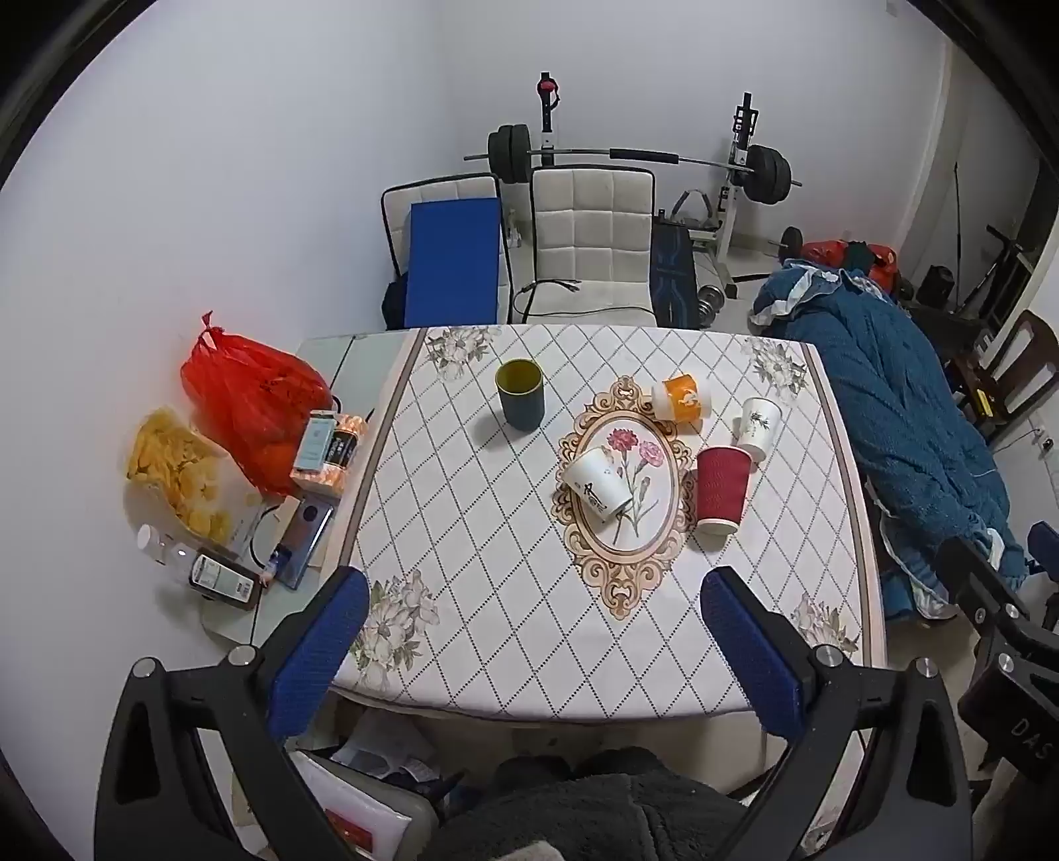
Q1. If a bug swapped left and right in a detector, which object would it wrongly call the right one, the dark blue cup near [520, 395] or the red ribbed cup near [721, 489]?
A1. the dark blue cup

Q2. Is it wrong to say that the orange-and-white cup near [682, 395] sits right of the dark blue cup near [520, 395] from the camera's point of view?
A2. no

